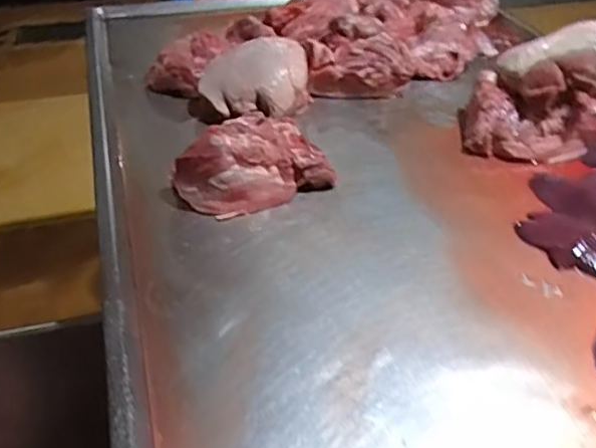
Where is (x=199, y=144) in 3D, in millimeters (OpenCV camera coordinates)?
(-153, -124, 969)

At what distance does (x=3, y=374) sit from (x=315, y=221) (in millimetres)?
586

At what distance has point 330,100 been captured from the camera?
1271 millimetres

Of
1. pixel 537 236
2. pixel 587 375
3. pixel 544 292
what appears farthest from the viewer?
pixel 537 236

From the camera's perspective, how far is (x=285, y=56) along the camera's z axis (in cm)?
120.8

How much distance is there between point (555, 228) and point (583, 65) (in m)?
0.325

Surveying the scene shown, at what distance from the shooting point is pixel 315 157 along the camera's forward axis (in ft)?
3.398

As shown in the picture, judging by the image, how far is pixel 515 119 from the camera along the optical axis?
1.113 metres

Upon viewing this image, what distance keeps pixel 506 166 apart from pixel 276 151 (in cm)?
42.3

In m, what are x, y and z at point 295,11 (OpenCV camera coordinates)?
(-0.005, -0.478, 1.397)

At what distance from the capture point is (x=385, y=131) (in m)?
1.214

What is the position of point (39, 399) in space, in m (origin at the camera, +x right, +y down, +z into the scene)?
(-0.460, 0.312, 1.118)

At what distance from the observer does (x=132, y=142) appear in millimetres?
1177

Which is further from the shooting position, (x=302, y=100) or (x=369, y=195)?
(x=302, y=100)

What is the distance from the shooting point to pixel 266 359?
768 mm

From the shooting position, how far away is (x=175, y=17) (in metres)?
1.580

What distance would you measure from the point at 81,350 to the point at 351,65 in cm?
75.5

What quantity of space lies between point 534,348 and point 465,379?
10.6 centimetres

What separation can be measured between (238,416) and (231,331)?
4.99 inches

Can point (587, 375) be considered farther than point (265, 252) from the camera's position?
No

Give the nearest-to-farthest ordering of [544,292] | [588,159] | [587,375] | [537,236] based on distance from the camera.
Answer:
[587,375] < [544,292] < [537,236] < [588,159]

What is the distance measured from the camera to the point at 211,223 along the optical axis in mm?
974

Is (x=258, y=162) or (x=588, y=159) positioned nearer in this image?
(x=258, y=162)
